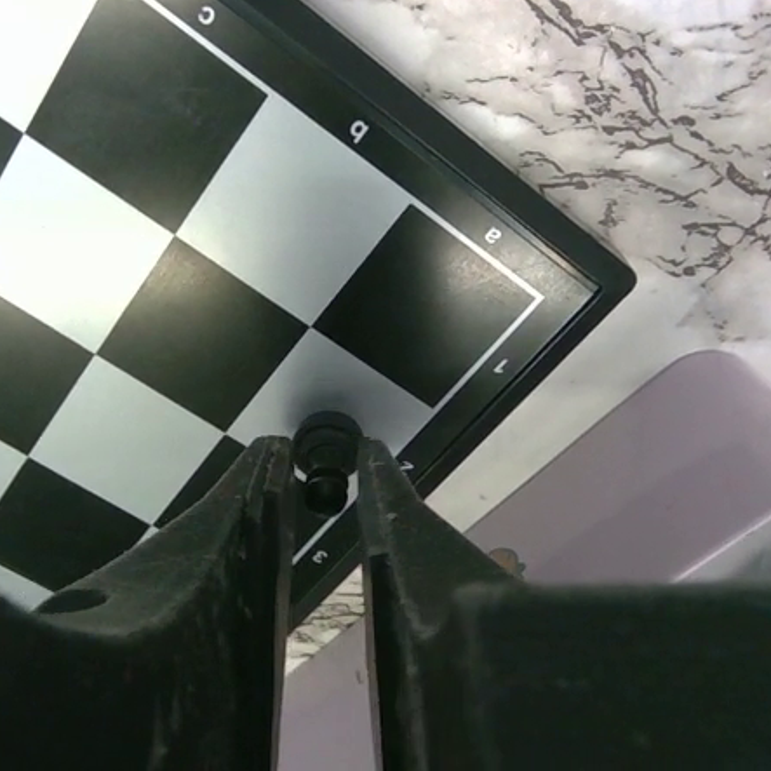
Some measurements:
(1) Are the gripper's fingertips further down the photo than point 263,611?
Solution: No
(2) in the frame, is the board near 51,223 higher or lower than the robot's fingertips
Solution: Higher
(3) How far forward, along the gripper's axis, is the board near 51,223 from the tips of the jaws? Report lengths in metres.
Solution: Approx. 0.029 m
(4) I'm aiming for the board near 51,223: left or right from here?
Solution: Left
